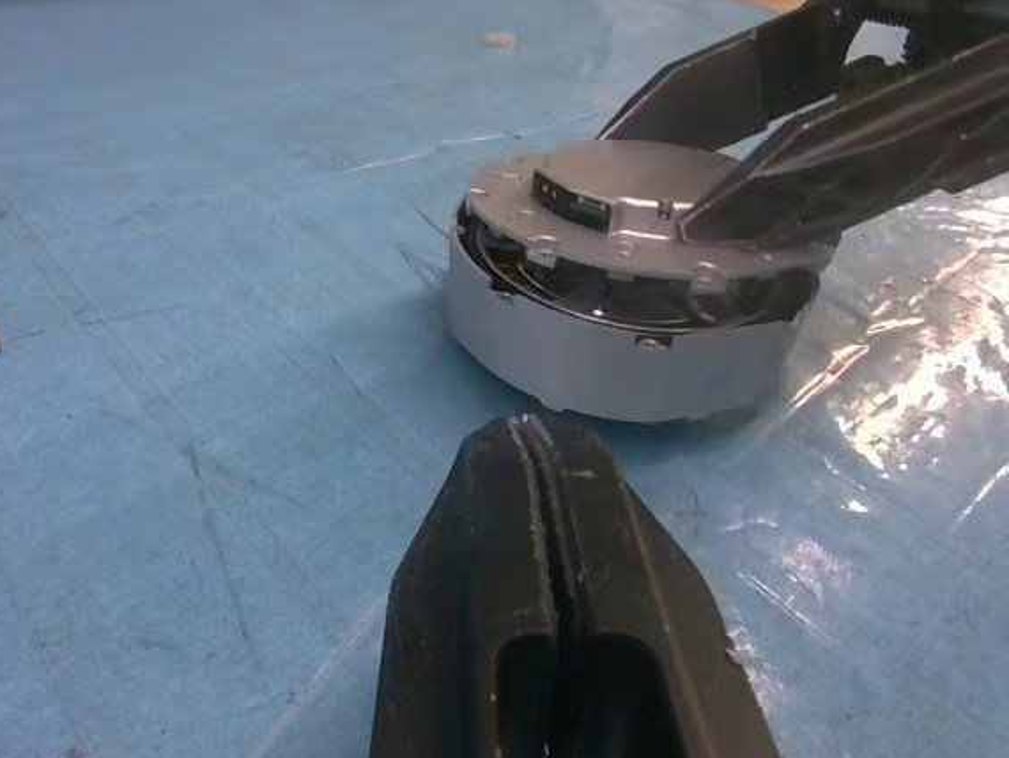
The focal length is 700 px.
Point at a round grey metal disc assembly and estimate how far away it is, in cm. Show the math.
Location: (581, 298)
Endpoints: (449, 248), (803, 310)
Apparent span = sqrt((803 - 449)**2 + (310 - 248)**2) = 359 px
True span ~ 8.1 cm
Distance = focal length * true span / apparent span = 700 * 8.1 / 359 = 15.8 cm
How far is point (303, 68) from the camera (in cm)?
33.5
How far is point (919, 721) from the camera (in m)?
0.119
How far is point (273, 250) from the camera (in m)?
0.214
